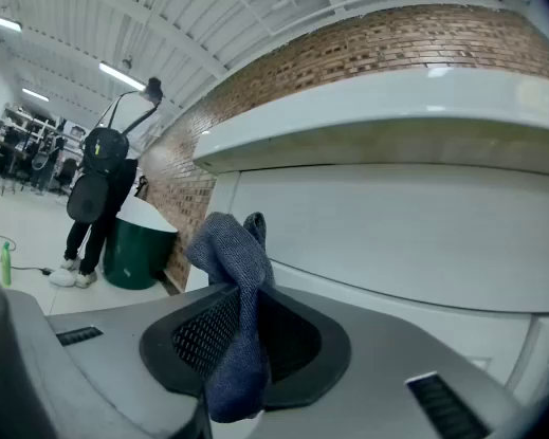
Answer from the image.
[INFO] the cloth at (233, 280) observed depth: 10.5 centimetres.
[INFO] Distance (pixel (178, 80), the cloth at (233, 280)): 300.5 centimetres.
[INFO] estimated depth of pixel (157, 259): 103.0 centimetres.
